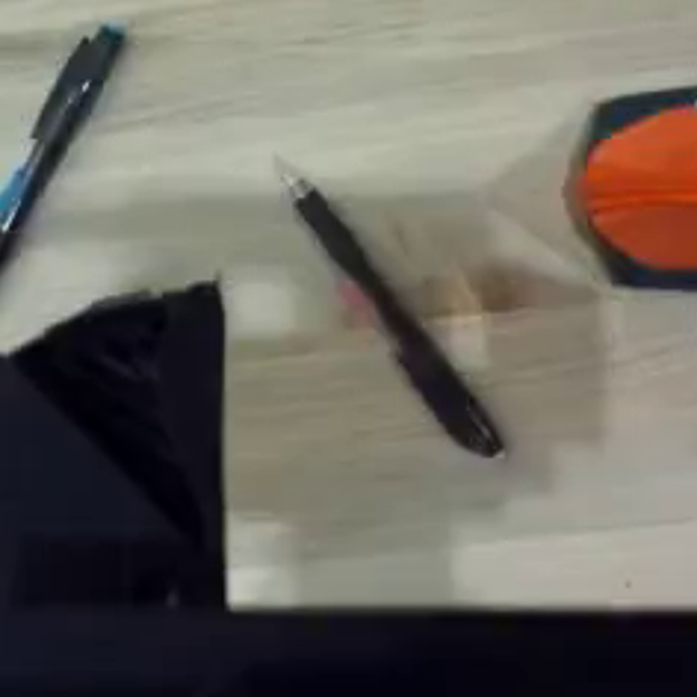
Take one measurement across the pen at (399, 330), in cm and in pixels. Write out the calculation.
Actual span ≈ 14.6 cm
Opposite edges: (276, 160), (491, 456)
Span in the image = √((491 − 276)² + (456 − 160)²) = 366 px
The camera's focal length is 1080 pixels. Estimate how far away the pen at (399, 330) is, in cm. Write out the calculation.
Depth = focal length × actual span ÷ span in the image = 1080 × 14.6 ÷ 366 = 43.1 cm
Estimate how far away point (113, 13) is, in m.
0.449
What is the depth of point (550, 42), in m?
0.445
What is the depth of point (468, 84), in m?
0.444
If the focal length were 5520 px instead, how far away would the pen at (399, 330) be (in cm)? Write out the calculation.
Depth = focal length × actual span ÷ span in the image = 5520 × 14.6 ÷ 366 = 220.2 cm
